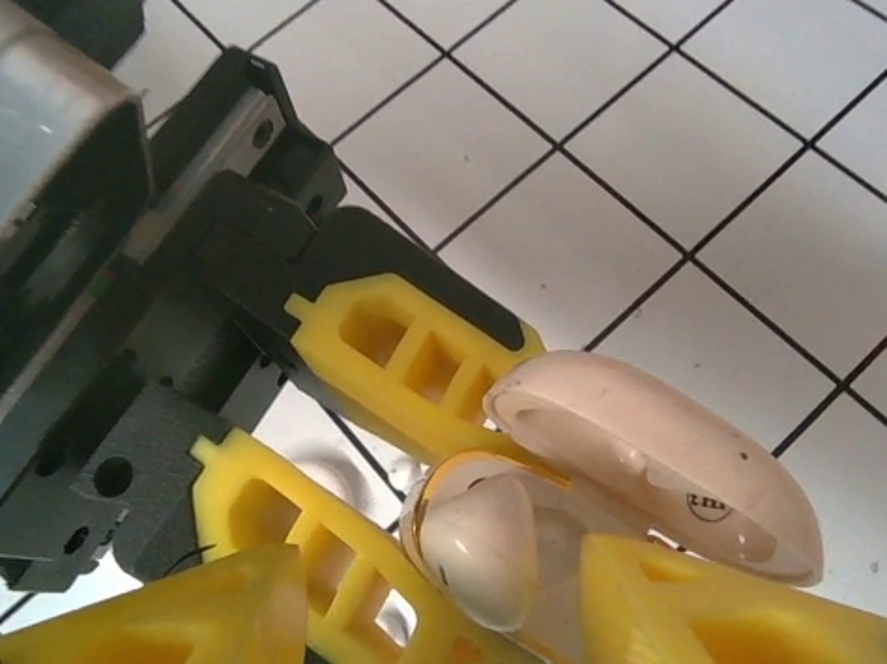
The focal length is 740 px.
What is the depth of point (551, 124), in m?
0.44
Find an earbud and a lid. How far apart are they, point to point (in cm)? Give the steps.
Earbud: pixel (474, 535), depth ≈ 10.1 cm
Lid: pixel (592, 414), depth ≈ 10.0 cm
Gap across the image ≈ 2.3 cm
Depth gap = 10.1 − 10.0 = 0.1 cm
Distance = √(gap across the image² + depth gap²) = √(2.3² + 0.1²) = 2.3 cm
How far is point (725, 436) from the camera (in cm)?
10.0
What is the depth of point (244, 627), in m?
0.07
